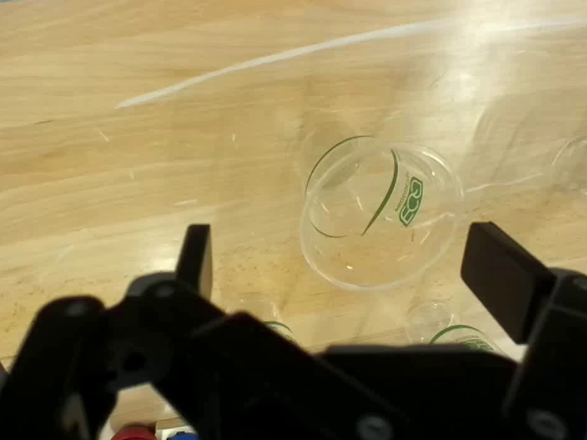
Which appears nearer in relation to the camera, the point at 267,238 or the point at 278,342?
the point at 278,342

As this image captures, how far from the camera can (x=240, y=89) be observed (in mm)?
313

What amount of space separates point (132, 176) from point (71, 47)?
9.2 cm

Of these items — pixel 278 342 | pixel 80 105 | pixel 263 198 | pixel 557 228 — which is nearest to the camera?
pixel 278 342

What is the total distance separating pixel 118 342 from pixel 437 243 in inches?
13.11

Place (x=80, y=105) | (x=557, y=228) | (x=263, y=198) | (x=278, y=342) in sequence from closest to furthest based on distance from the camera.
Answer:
(x=278, y=342)
(x=80, y=105)
(x=263, y=198)
(x=557, y=228)

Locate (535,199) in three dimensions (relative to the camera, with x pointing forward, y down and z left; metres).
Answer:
(0.388, -0.016, -0.196)

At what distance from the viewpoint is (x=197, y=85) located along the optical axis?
30.8cm

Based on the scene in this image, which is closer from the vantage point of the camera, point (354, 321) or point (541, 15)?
point (541, 15)

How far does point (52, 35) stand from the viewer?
0.923 ft

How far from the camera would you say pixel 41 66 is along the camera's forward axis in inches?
11.32

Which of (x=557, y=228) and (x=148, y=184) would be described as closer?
(x=148, y=184)

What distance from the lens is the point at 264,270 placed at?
1.239 feet

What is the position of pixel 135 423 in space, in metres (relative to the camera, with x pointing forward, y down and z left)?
(0.443, 0.201, 0.155)

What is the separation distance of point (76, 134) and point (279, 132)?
14.0cm

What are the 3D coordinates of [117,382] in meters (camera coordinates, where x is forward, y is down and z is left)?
(0.102, 0.037, 0.040)

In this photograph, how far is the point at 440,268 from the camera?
0.404 meters

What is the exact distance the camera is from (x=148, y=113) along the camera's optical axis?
1.018 feet

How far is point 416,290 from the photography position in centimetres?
41.0

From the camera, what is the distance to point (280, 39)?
0.304 meters

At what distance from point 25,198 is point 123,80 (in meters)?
0.114

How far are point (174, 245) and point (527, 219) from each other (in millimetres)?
290

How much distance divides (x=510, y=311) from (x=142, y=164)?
0.262 m
